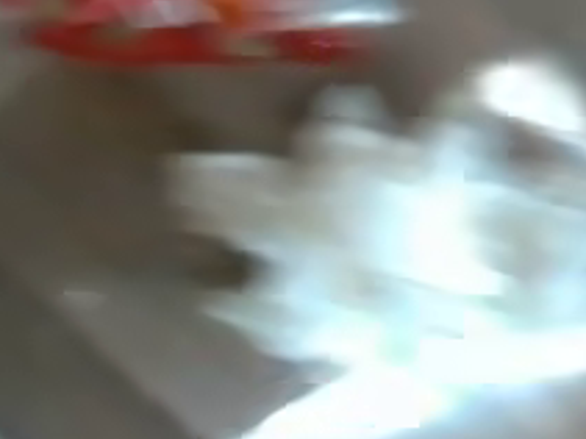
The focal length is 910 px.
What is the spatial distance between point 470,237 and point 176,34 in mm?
96

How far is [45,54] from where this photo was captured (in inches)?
10.85

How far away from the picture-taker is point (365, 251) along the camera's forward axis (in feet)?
0.776

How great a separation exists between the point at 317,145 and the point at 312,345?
0.178ft

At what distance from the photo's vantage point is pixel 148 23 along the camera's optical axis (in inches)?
9.83

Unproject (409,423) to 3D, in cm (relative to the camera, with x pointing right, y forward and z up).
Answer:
(3.8, 28.5, -6.5)

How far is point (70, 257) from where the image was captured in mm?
280

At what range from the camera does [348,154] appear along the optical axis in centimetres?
24.0

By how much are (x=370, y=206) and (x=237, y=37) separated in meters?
0.062

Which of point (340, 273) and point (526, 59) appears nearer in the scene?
point (340, 273)

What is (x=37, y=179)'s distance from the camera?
0.278m

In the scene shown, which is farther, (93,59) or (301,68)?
(301,68)

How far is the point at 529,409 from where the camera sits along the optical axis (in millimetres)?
285

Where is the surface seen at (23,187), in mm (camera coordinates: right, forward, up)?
(-77, 278, 9)

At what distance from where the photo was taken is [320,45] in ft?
0.875

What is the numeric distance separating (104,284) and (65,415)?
0.137ft

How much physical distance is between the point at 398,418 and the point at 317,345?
0.055 metres

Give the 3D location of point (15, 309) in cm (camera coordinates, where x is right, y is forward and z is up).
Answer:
(-8.1, 28.1, -2.7)

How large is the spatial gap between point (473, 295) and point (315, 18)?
0.295ft

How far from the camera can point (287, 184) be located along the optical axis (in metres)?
0.240
